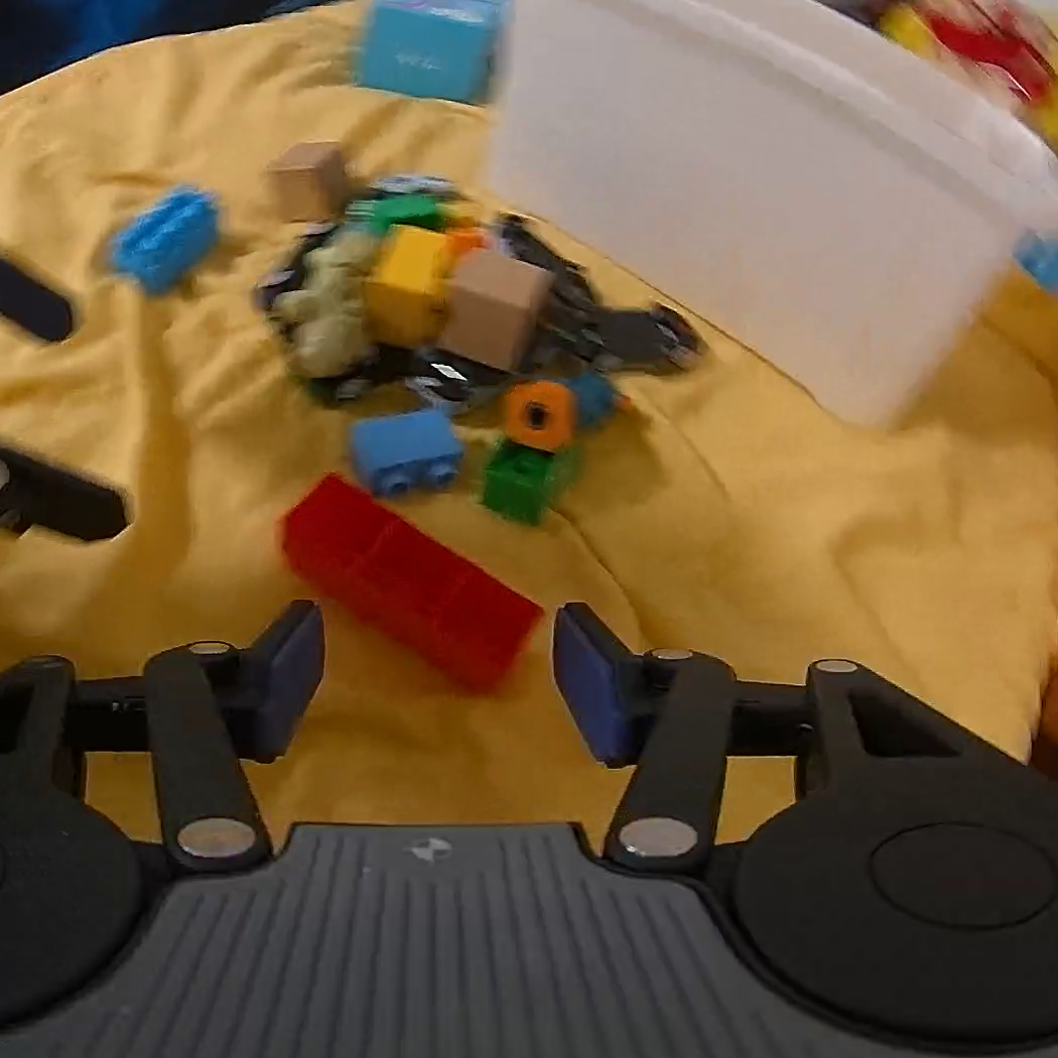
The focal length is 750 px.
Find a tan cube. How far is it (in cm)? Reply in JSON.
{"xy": [493, 294], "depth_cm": 24.7}
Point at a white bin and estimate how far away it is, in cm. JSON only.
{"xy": [751, 149], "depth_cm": 26.4}
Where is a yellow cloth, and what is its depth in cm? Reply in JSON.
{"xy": [734, 522], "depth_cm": 25.0}
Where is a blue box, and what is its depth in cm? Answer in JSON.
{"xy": [431, 35], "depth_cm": 41.5}
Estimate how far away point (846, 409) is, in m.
0.297
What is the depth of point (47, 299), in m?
0.194
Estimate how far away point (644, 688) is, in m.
0.097
